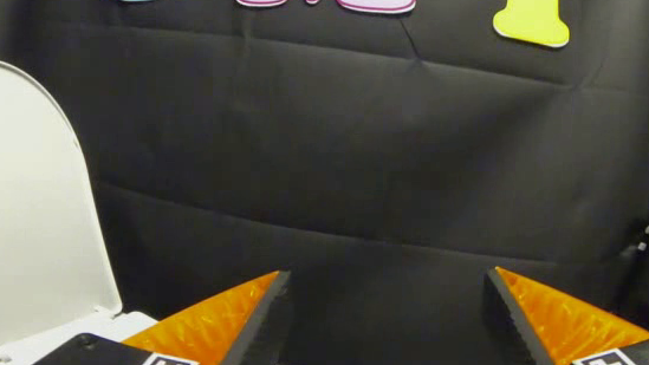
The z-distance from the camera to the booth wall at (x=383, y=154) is 678 mm.
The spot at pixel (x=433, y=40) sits 642 mm from the camera.
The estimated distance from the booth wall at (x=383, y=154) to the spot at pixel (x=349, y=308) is 348 mm.
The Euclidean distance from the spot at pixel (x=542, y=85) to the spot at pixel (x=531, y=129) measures 101 mm.
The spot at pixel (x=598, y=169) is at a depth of 623 mm.
